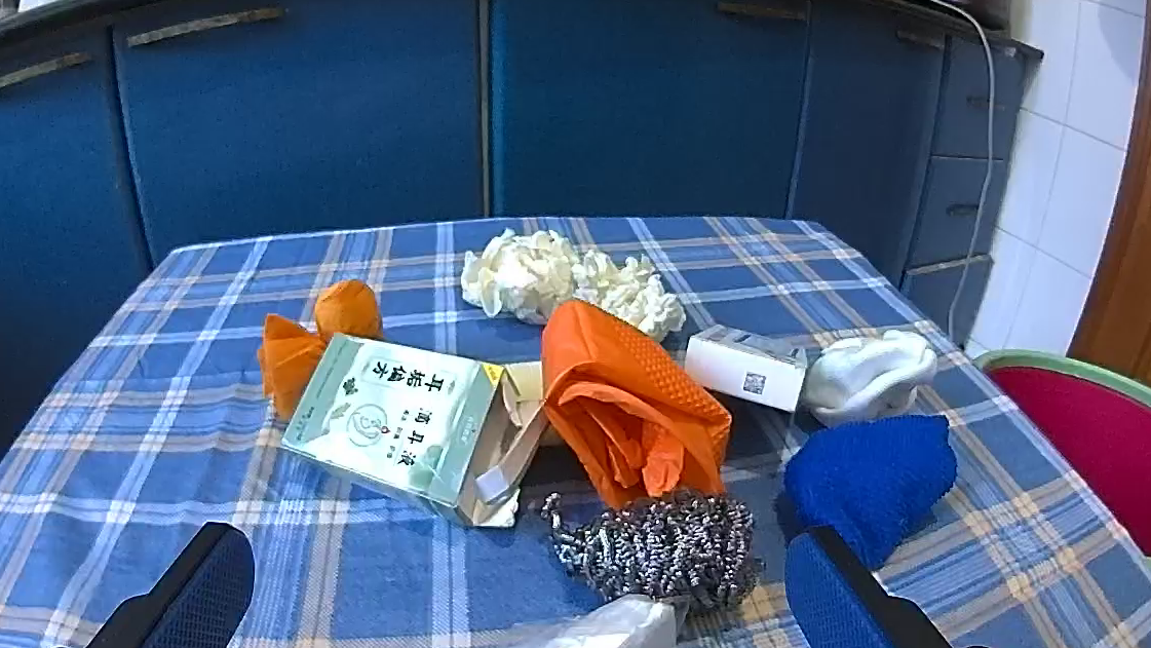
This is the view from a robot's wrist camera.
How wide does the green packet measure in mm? 59 mm
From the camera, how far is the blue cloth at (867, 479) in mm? 212 mm
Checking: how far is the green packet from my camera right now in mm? 233 mm
